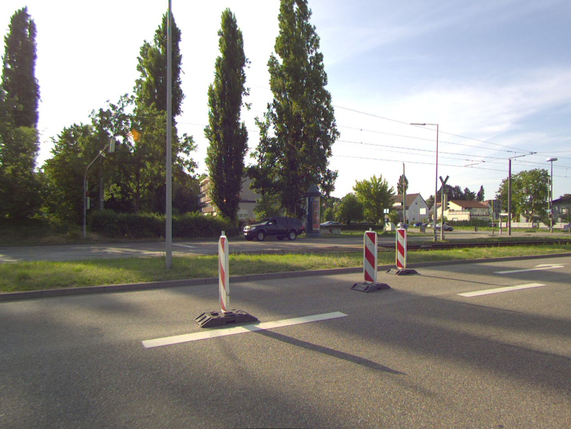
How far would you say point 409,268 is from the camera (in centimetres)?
975

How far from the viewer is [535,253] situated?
14687 mm

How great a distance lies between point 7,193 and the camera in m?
22.3

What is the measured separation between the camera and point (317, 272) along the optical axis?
9012 millimetres

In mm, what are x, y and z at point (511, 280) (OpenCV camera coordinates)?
(5319, 1487, 8485)

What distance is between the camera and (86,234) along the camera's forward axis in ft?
76.4

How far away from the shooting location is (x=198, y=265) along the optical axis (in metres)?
8.52

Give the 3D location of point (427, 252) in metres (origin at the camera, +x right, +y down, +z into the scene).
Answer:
(5.06, 1.32, 12.76)

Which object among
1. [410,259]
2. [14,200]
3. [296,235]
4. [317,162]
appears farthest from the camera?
[317,162]

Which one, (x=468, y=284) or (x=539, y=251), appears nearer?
(x=468, y=284)

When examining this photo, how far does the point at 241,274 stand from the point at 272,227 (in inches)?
822

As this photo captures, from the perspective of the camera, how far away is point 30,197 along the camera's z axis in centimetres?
2259

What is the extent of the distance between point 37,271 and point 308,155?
3468cm

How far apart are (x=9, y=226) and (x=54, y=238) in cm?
285

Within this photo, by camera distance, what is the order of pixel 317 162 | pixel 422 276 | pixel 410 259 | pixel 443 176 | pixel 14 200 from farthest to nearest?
pixel 317 162 > pixel 443 176 > pixel 14 200 > pixel 410 259 > pixel 422 276

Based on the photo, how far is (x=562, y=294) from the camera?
279 inches

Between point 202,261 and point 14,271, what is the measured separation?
4.09 meters

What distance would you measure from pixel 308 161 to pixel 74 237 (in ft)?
83.0

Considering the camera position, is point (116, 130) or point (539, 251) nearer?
point (539, 251)

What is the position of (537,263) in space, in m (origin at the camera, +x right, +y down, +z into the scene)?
(8.09, 1.52, 11.59)

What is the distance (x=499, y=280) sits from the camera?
338 inches

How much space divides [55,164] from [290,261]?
4108cm

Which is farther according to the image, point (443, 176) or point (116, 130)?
point (443, 176)
